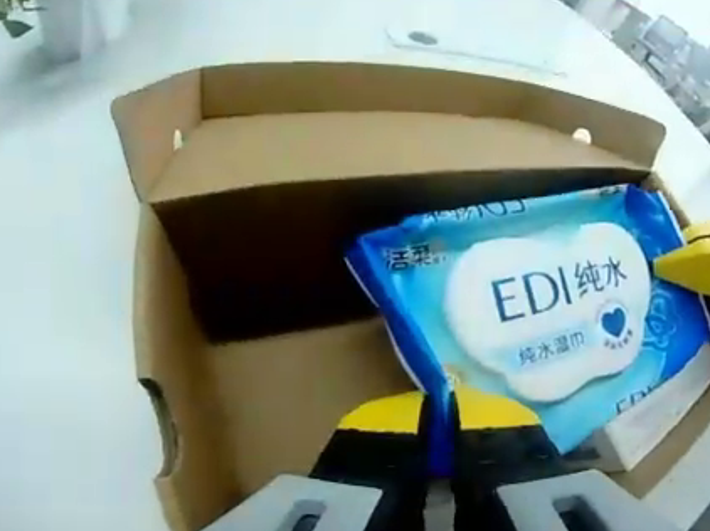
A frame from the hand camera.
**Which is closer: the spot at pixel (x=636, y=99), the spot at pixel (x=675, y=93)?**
spot at pixel (x=636, y=99)

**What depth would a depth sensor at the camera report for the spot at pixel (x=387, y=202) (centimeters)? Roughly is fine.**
14

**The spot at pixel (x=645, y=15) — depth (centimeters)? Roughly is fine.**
240

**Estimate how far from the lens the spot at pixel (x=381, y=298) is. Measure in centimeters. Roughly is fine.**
13

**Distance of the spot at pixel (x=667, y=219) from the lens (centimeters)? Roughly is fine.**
13

